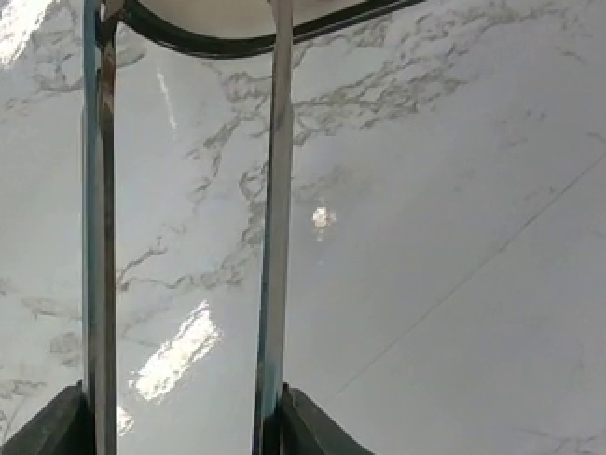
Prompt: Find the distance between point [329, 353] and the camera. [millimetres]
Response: 248 millimetres.

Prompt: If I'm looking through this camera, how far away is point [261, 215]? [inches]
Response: 9.2 inches.

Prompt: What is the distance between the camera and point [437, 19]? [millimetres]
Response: 224 millimetres.

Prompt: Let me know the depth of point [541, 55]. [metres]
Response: 0.229 metres.

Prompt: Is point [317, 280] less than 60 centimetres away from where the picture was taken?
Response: Yes.

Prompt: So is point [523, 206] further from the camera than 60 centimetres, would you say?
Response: No.

